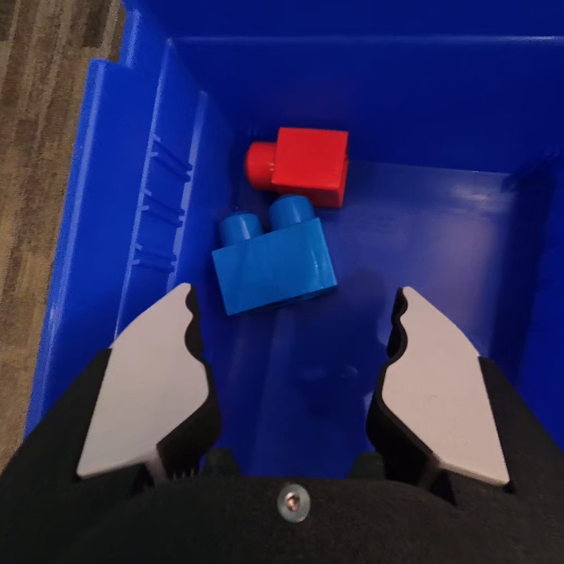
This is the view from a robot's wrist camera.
For this photo, is the spot at [166, 376] or the one-stud red block located at [308, 165] closer to the camera? spot at [166, 376]
Measure how far the blue bin located at [436, 88] and the two-stud blue block located at [275, 276] are from each other. Report lengths in centimeters. Just the number. 11
Could you work out the distance between the spot at [238, 402] and the one-stud red block located at [308, 165]? Report lengths in centimeters. Just the number. 15
Please report the distance between the lens and the spot at [281, 382]. Report lengths in centimeters. Just the number. 18
